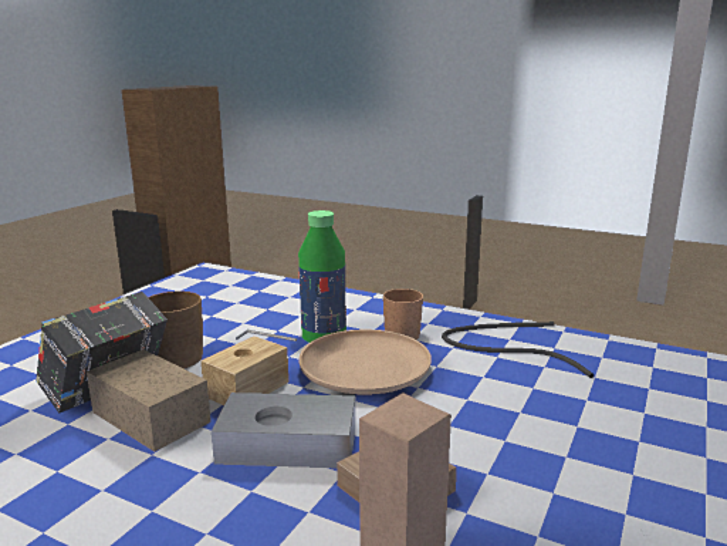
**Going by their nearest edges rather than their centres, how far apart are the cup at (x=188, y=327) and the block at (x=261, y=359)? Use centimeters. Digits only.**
6.2

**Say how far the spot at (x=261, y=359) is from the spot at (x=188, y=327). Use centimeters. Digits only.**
11.0

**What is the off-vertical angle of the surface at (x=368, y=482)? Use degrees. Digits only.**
0

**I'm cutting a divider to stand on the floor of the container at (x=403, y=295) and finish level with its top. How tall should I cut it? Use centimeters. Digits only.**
4.6

